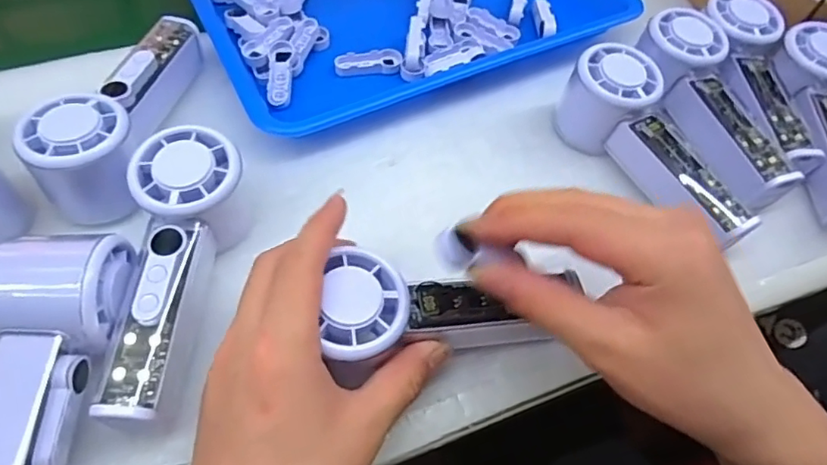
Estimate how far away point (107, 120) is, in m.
0.32
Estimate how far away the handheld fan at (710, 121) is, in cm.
39.6
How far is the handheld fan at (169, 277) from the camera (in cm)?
29.0
